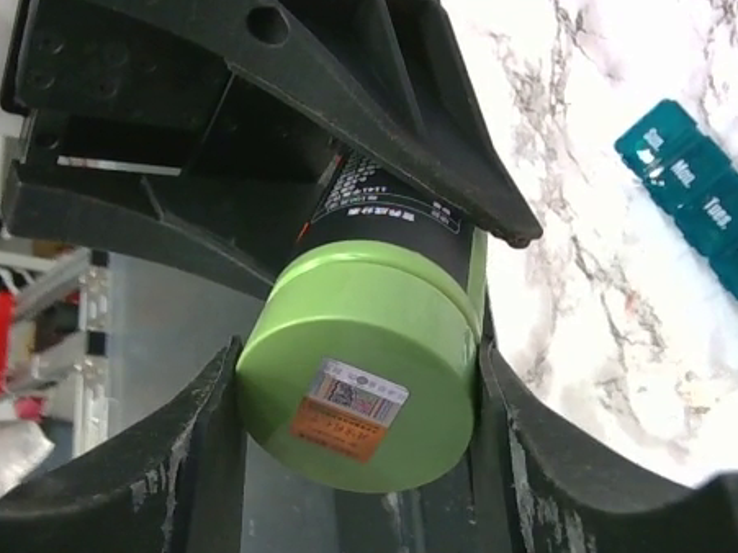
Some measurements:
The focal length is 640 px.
Measured from the camera, the closer of the point at <167, 437> and the point at <288, 522> is the point at <167, 437>.
Seen from the camera, the point at <56, 354> lies at a depth of 86.8 cm.
Comparing the point at <578, 458> with the point at <653, 403>, the nearer to the camera is the point at <578, 458>.
Between the point at <712, 440> and the point at <414, 162>, the distance is 25.6 cm.
Of the point at <712, 440> and the point at <414, 162>, nearest the camera position is the point at <414, 162>.
A straight line from the point at <56, 354> to the point at <288, 522> would be 50.5 cm long.
